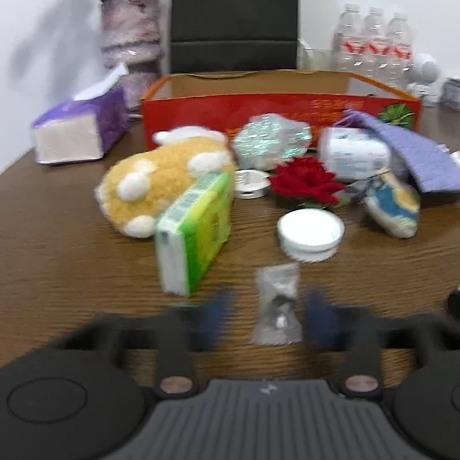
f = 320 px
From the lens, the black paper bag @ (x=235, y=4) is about 50.9 centimeters away.
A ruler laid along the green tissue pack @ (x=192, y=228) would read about 7.6 centimeters.
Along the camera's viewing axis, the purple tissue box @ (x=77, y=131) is 32.1 centimeters out.
